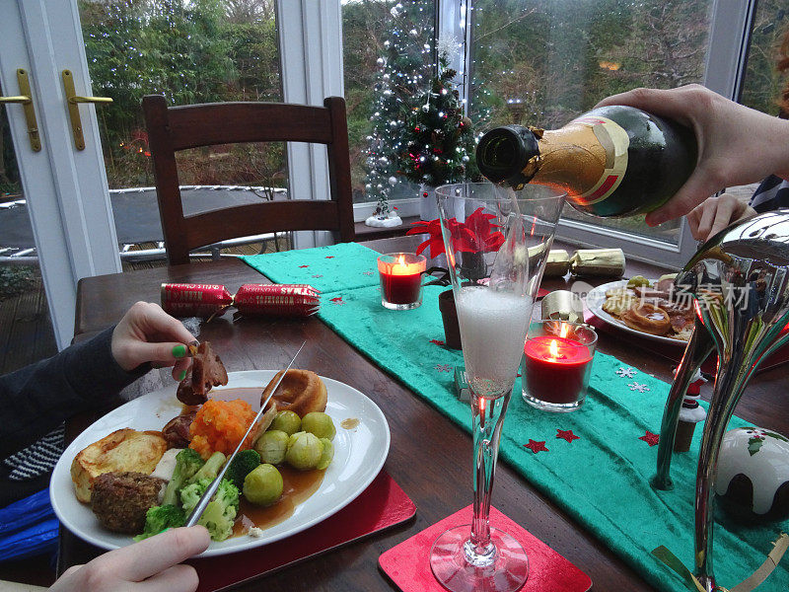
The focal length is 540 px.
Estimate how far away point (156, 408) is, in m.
0.590
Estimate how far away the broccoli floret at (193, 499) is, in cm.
49.8
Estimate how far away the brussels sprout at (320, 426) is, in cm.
60.8
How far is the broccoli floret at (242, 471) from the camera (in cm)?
53.4
